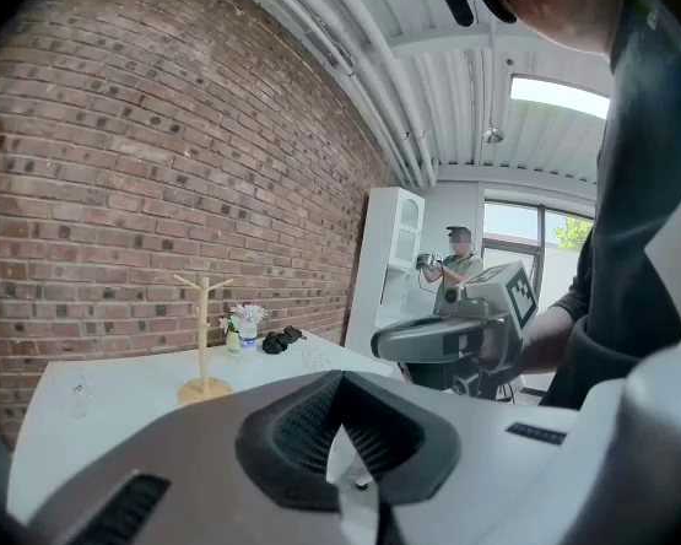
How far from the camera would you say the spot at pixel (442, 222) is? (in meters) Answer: roughly 2.450 m
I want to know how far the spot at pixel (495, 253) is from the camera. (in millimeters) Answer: roughly 2292 mm
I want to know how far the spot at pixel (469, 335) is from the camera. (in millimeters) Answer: roughly 147 mm
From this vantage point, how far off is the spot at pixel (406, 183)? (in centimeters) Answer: roughly 261.4 cm
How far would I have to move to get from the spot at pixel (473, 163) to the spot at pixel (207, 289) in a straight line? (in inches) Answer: roughly 130.2 in
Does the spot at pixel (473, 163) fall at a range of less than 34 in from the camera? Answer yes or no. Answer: no
